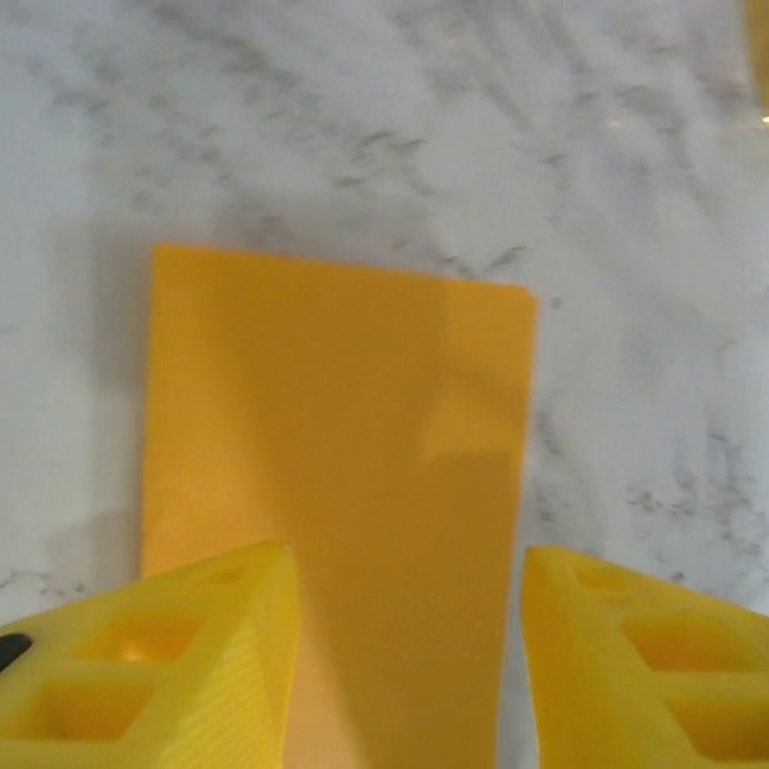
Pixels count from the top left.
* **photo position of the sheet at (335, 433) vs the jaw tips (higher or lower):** higher
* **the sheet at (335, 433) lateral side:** left
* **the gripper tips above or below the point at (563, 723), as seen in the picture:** above
